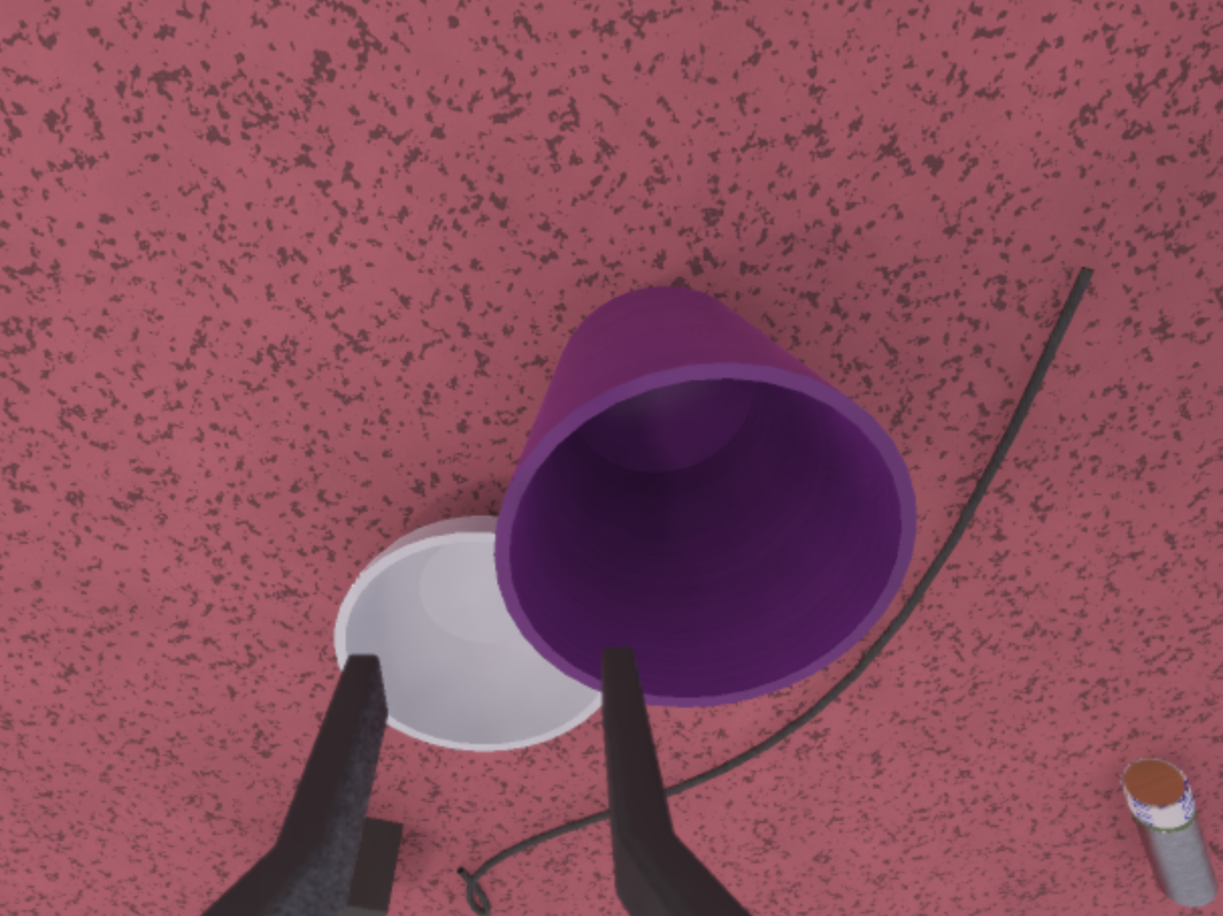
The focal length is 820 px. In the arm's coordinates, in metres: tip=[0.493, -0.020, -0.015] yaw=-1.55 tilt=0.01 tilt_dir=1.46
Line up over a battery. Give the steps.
Battery: at (1169, 830)
Going straight down, the gripper lands at: (507, 508)
Error right in the picture ≈ 0.232 m
Error up in the picture ≈ -0.187 m
Picture right, in the arm's axes = (cos(yaw), sin(yaw)) = (cos(-1.55), sin(-1.55)) = (0.021, -1.000)
Picture up, in the arm's axes = (-sin(yaw), cos(yaw)) = (1.000, 0.021)
Move = error right × picture right + error up × picture up = 0.232 × (0.021, -1.000) + (-0.187) × (1.000, 0.021) = (-0.182, -0.236) m
Goal = tip + move = (0.493, -0.020) + (-0.182, -0.236) = (0.311, -0.256) m
Distance to move = √((-0.182)² + (-0.236)²) = 0.298 m
Lined up already (within 0.02 m)? 0.298 ≥ 0.02, so no
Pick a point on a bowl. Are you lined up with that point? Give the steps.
Bowl: at (455, 646)
Going straight down, the gripper lands at: (507, 508)
Error right in the picture ≈ -0.025 m
Error up in the picture ≈ -0.102 m
Picture right, in the arm's axes = (cos(yaw), sin(yaw)) = (cos(-1.55), sin(-1.55)) = (0.021, -1.000)
Picture up, in the arm's axes = (-sin(yaw), cos(yaw)) = (1.000, 0.021)
Move = error right × picture right + error up × picture up = -0.025 × (0.021, -1.000) + (-0.102) × (1.000, 0.021) = (-0.103, 0.023) m
Goal = tip + move = (0.493, -0.020) + (-0.103, 0.023) = (0.390, 0.003) m
Distance to move = √((-0.103)² + 0.023²) = 0.106 m
Lined up (within 0.02 m)? 0.106 ≥ 0.02, so no
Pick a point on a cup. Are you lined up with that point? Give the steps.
Cup: at (698, 508)
Going straight down, the gripper lands at: (507, 508)
Error right in the picture ≈ 0.048 m
Error up in the picture ≈ -0.040 m
Picture right, in the arm's axes = (cos(yaw), sin(yaw)) = (cos(-1.55), sin(-1.55)) = (0.021, -1.000)
Picture up, in the arm's axes = (-sin(yaw), cos(yaw)) = (1.000, 0.021)
Move = error right × picture right + error up × picture up = 0.048 × (0.021, -1.000) + (-0.040) × (1.000, 0.021) = (-0.039, -0.049) m
Goal = tip + move = (0.493, -0.020) + (-0.039, -0.049) = (0.454, -0.069) m
Distance to move = √((-0.039)² + (-0.049)²) = 0.063 m
Lined up (within 0.02 m)? 0.063 ≥ 0.02, so no
